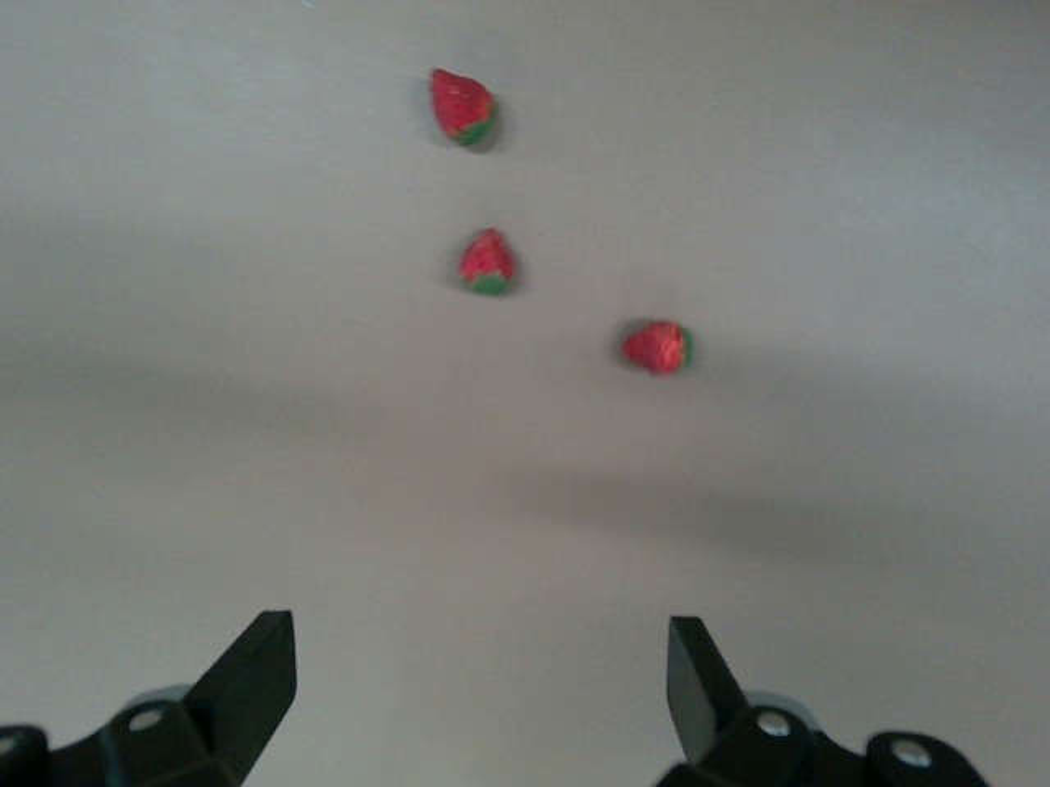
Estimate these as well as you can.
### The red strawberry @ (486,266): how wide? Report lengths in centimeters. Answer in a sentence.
Side to side, the width of the red strawberry @ (486,266) is about 3.1 centimetres.

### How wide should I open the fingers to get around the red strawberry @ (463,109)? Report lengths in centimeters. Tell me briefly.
For the red strawberry @ (463,109), the width is 3.2 centimetres.

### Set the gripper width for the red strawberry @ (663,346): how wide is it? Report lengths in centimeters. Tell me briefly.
The width of the red strawberry @ (663,346) is 3.5 centimetres.

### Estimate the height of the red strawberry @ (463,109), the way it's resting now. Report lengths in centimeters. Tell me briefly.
The red strawberry @ (463,109) rises 2.5 centimetres from the work surface.

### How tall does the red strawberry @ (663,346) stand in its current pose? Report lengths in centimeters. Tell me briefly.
The red strawberry @ (663,346) rises 2.4 centimetres from the work surface.

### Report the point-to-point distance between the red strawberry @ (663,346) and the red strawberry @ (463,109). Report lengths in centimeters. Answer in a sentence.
The vector from the red strawberry @ (663,346) to the red strawberry @ (463,109) has a length of 16.5 centimetres.

